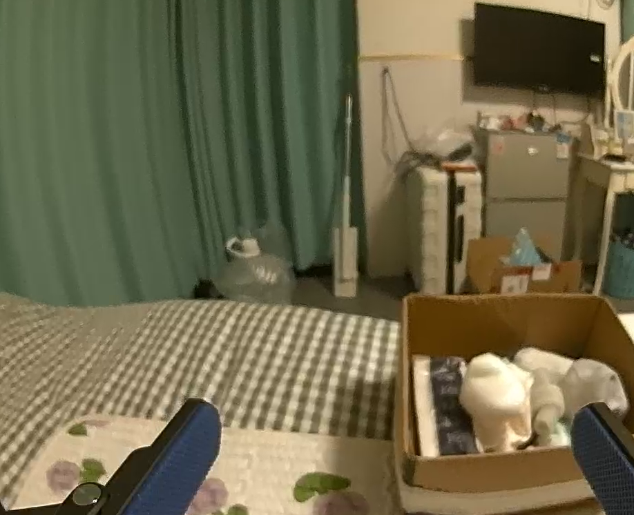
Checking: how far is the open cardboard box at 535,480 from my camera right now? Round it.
25 centimeters
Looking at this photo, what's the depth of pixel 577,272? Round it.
144 centimeters
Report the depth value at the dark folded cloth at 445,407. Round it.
30 centimeters
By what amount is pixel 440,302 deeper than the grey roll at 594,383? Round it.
11 centimeters
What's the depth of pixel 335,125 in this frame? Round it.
214 centimeters
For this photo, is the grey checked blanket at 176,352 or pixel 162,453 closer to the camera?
Pixel 162,453
